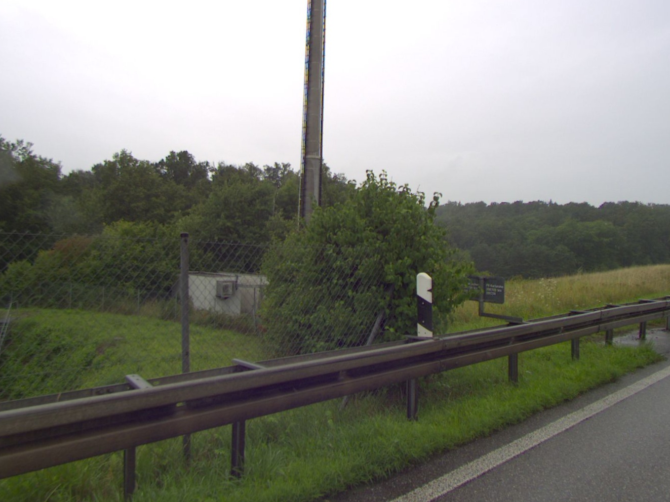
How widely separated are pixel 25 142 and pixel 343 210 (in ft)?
206

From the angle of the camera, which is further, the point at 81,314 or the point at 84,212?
the point at 84,212

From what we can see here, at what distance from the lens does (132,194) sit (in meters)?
64.5

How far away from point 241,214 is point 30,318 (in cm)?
2051

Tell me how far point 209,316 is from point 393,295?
24.3 m

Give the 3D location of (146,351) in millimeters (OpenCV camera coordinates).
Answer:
(-8452, 4336, 21826)

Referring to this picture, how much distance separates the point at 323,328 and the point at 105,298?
28355 mm

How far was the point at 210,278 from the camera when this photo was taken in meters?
33.1

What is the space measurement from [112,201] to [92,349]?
45.7m

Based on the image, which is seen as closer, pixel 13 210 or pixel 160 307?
pixel 160 307

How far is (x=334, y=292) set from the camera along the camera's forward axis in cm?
646

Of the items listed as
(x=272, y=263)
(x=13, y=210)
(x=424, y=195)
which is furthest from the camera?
(x=13, y=210)

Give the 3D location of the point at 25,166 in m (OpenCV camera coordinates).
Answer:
(-36.17, -9.54, 55.70)

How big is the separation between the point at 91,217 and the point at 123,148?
13631 millimetres

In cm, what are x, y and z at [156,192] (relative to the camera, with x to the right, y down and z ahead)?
(-2489, -790, 6802)

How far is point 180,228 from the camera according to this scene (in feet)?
133

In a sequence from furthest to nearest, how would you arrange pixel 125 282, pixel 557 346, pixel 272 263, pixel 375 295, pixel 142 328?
pixel 125 282 > pixel 142 328 > pixel 272 263 > pixel 557 346 > pixel 375 295

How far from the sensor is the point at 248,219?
141 feet

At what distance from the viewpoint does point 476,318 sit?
12.4m

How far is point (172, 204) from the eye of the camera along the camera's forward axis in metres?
68.5

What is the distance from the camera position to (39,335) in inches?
1002

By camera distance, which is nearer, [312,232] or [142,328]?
[312,232]

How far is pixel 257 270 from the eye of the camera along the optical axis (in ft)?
35.4
